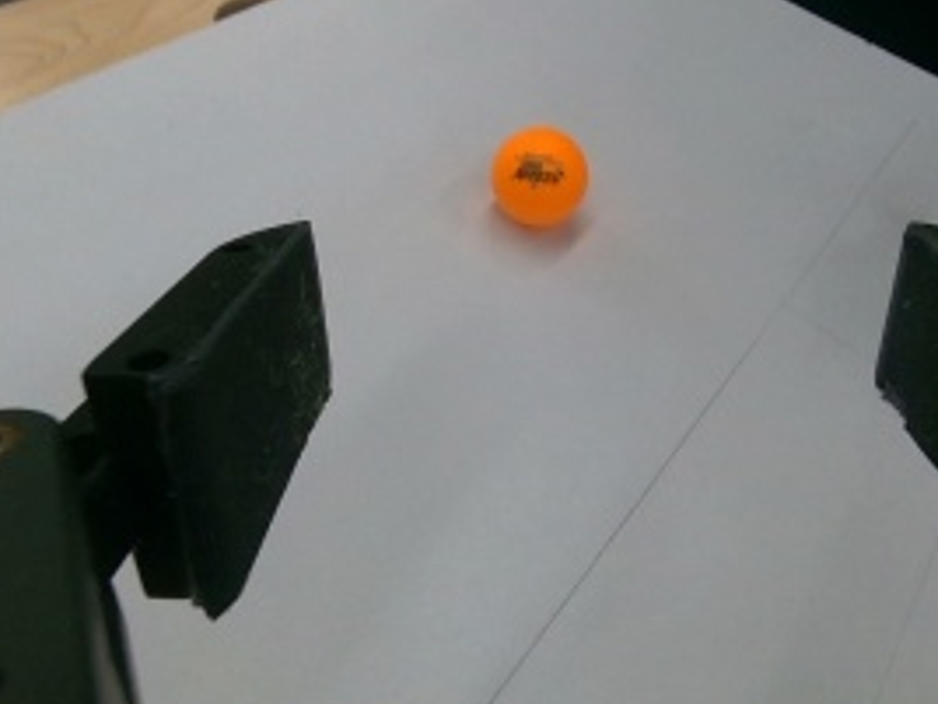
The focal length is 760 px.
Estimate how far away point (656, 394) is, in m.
0.283
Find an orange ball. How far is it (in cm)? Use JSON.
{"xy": [537, 173], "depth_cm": 29.7}
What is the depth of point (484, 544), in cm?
23.6
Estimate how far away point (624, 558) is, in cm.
24.2
